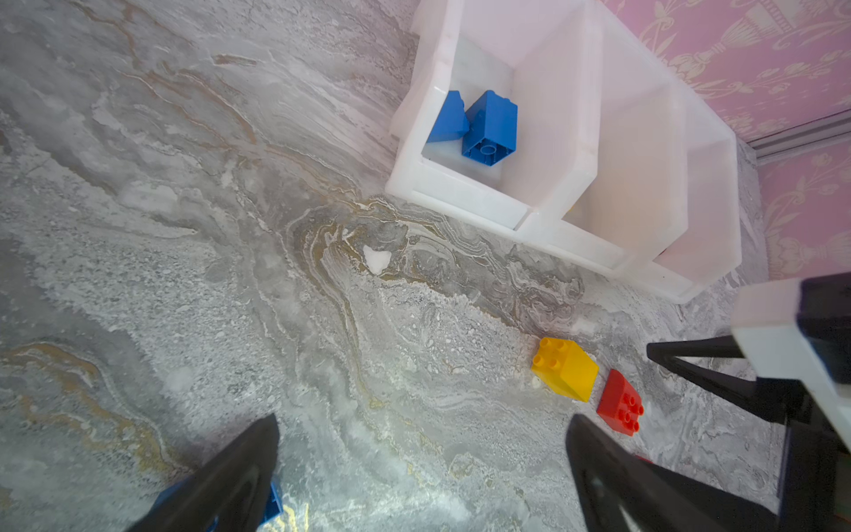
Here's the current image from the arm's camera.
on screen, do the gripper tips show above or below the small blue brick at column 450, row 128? Below.
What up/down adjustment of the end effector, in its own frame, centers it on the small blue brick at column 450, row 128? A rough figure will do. Up 7 cm.
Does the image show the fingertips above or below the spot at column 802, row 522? Above.
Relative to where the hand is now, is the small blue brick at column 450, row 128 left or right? Right.
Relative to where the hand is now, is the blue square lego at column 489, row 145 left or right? Right.
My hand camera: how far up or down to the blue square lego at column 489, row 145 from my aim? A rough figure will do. Up 6 cm.
